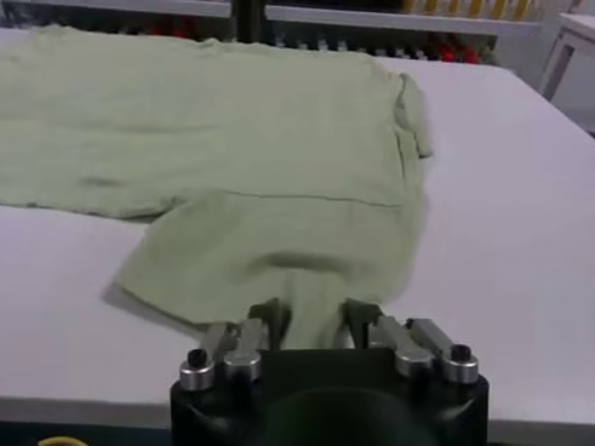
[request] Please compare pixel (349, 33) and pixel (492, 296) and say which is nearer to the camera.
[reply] pixel (492, 296)
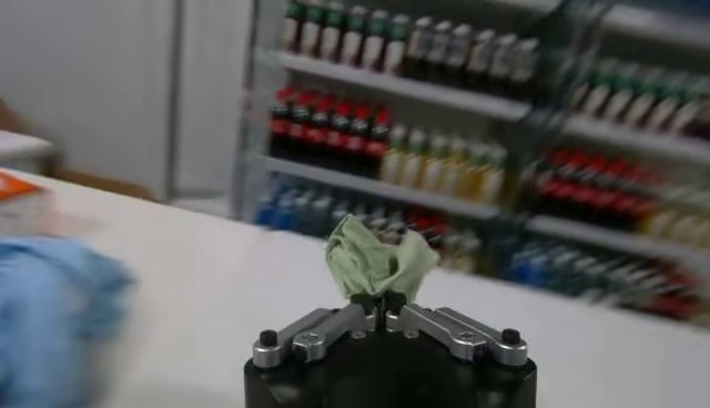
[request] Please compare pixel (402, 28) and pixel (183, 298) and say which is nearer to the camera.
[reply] pixel (183, 298)
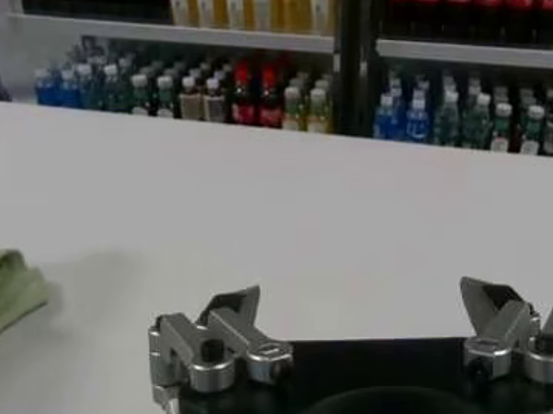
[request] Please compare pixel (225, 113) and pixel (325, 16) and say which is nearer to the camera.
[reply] pixel (325, 16)
